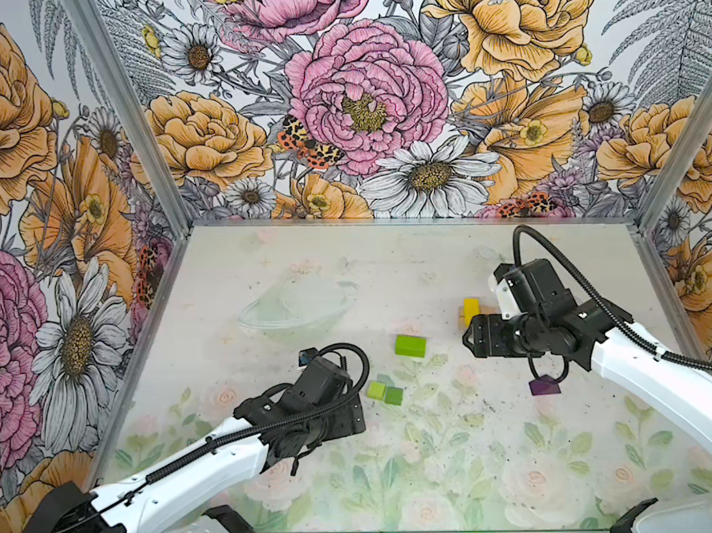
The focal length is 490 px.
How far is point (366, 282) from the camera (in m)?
1.120
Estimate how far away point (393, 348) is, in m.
0.993
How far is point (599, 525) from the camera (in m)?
0.796
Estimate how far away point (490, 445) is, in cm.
88.1
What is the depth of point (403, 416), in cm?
91.4
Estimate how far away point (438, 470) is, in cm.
85.1
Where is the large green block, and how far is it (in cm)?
(408, 346), 101.7 cm
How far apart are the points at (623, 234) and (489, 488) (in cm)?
73.9
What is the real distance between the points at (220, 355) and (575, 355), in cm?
71.5
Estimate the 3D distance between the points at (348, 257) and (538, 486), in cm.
63.2
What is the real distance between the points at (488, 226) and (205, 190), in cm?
72.1
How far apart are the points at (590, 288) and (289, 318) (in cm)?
68.5
